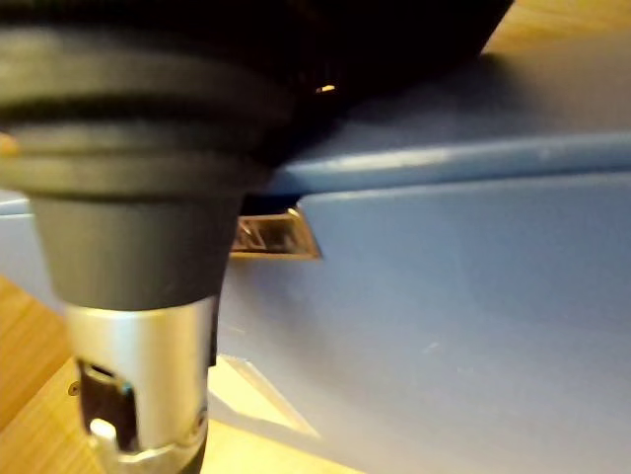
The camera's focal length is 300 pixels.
Query: Can you estimate how far the surface at x=294, y=252 is from the blue folder seen at x=472, y=316, in cm? No need to be exact.
Result: 5 centimeters.
Query: Please determine whether the surface at x=109, y=219 is closer to the camera than the surface at x=364, y=396. Reply YES or NO.
Result: YES.
Query: I need to know which is nearer the camera, the surface at x=416, y=339 or the surface at x=560, y=445.
Result: The surface at x=416, y=339.
Query: whether the surface at x=35, y=22 is farther from the viewer than the surface at x=294, y=252
Reply YES or NO.
Result: NO.
Query: Find the distance between the blue folder seen at x=472, y=316 and the camera. Measure in cm. No need to be exact.
Result: 8 centimeters.
